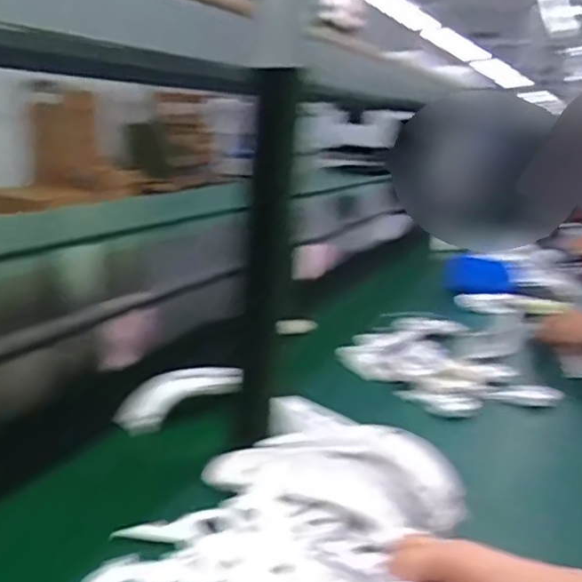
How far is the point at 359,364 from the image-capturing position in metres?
0.956

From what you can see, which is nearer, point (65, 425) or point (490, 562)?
point (490, 562)

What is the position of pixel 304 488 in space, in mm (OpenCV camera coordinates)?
(13, 190, 603)

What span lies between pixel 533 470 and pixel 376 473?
1.226ft

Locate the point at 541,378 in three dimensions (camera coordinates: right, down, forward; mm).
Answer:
(420, 148, 1053)

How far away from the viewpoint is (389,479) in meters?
0.574

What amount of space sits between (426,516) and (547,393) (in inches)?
17.11

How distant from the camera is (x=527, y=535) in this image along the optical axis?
0.833 meters

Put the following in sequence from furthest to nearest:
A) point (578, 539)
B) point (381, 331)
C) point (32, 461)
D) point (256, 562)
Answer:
point (32, 461), point (381, 331), point (578, 539), point (256, 562)

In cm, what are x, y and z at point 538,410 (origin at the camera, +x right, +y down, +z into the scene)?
(34.5, 16.6, 87.7)

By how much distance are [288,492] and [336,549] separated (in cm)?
9.2

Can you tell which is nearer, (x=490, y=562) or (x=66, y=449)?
(x=490, y=562)

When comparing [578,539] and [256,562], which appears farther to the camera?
[578,539]

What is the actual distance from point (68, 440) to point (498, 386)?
3.828 ft

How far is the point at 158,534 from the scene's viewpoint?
1.787 feet

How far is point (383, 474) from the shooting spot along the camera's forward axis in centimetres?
57.5

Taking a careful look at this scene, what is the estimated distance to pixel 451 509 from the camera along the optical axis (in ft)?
1.852

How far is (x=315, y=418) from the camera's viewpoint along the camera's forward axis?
2.253ft

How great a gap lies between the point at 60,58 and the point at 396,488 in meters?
1.892

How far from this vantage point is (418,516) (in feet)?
1.824

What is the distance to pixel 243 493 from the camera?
600 millimetres

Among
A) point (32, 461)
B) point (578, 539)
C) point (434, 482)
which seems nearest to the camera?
point (434, 482)

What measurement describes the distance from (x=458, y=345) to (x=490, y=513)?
32.7 centimetres
